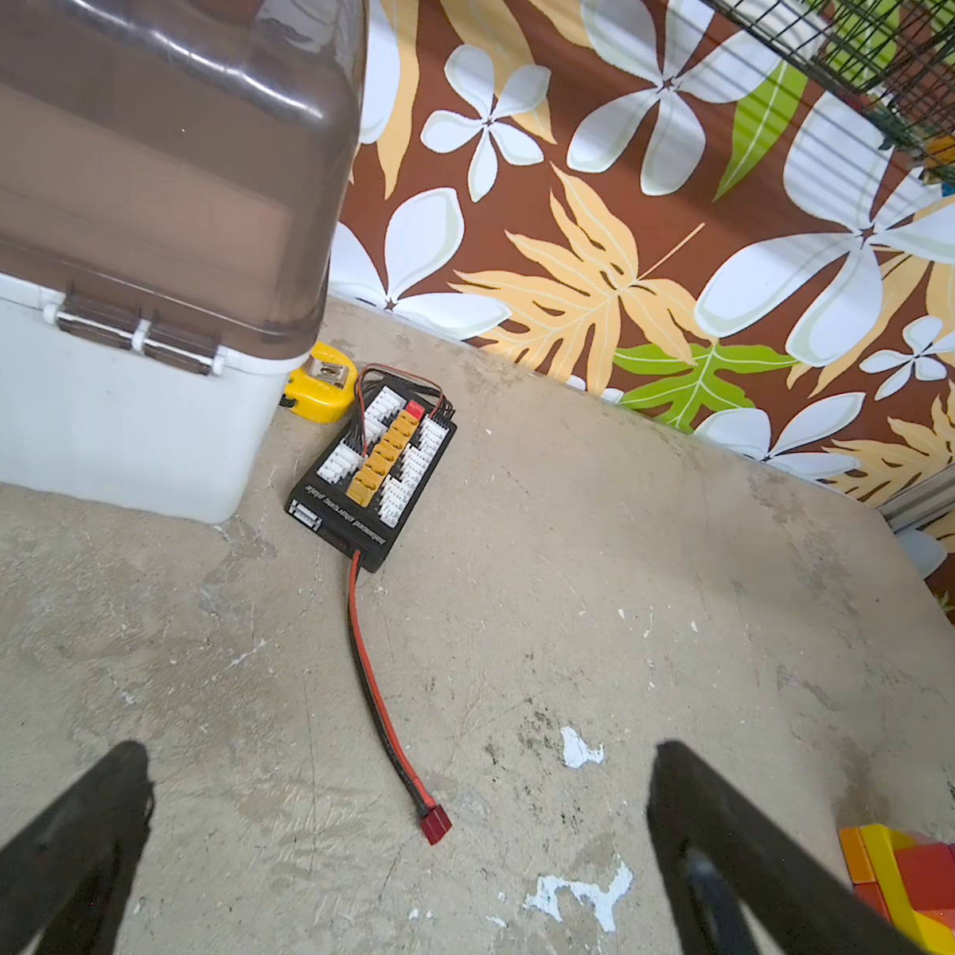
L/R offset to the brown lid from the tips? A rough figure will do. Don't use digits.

Eight centimetres left

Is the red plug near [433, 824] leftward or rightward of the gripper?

Right

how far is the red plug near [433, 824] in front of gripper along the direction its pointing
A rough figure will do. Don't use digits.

Nine centimetres

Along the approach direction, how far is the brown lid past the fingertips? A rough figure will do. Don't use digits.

Eleven centimetres

